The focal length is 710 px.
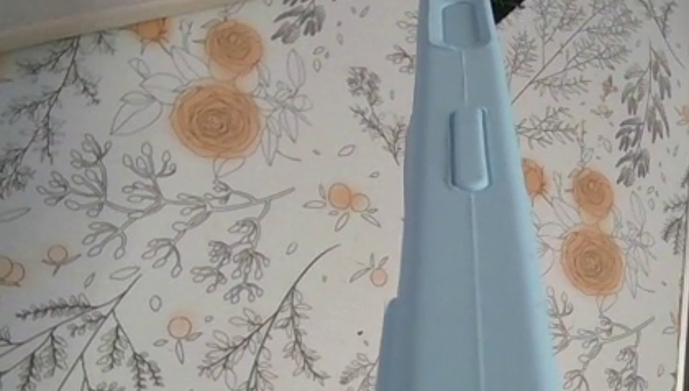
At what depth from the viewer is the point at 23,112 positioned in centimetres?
31.6

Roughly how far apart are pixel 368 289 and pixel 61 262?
126 millimetres

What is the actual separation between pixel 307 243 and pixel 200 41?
0.108m

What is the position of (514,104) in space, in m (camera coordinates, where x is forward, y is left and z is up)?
(0.387, -0.094, 0.050)

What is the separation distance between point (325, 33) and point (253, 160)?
8.2 cm

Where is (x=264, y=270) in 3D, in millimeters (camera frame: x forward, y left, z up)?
(317, 33, -33)

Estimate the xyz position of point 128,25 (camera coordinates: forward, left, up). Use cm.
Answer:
(34.3, 9.5, 7.6)

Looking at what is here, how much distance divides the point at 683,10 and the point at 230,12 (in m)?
0.300

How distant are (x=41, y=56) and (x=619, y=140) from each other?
29.8 centimetres

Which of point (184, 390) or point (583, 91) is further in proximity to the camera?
point (583, 91)

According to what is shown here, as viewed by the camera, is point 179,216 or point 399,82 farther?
point 399,82

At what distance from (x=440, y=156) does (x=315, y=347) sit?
0.765ft

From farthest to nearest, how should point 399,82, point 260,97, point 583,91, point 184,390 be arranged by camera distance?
point 583,91, point 399,82, point 260,97, point 184,390

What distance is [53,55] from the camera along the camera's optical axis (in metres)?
0.329

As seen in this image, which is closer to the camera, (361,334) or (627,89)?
(361,334)

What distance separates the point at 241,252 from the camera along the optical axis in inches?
12.49

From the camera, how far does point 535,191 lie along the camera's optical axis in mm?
369

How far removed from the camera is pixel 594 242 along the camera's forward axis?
0.369 meters

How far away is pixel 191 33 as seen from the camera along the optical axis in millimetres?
350

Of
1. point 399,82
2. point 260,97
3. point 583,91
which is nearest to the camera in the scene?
point 260,97

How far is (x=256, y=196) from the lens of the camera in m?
0.329

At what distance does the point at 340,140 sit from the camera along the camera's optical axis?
1.149 ft

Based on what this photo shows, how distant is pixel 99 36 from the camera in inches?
13.28
